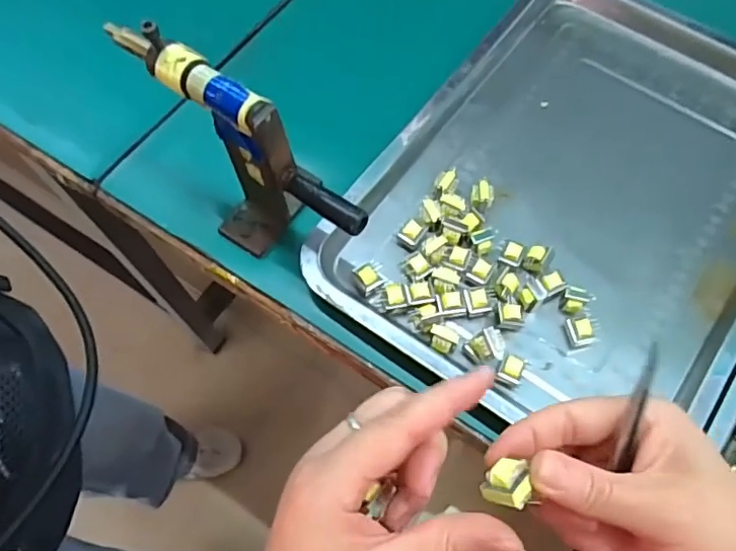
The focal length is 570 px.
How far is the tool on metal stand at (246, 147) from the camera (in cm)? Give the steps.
Edges: (105, 24), (363, 229)
Real span ≈ 21.2 cm
Span in pixels = √((363 − 105)² + (229 − 24)²) = 330 px
Depth = focal length × real span / span in pixels = 570 × 21.2 / 330 = 36.6 cm
